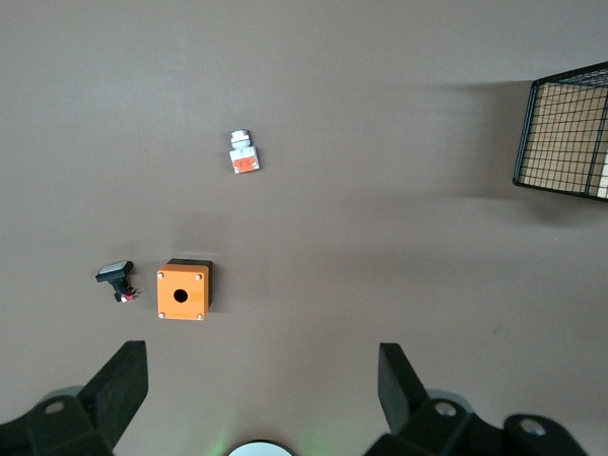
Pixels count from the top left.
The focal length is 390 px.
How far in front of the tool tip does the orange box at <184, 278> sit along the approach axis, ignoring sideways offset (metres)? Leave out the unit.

0.420

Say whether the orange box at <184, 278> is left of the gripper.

yep

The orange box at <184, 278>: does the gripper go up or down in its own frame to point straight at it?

down

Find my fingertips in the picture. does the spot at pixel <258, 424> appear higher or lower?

lower

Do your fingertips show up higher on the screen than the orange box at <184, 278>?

nope

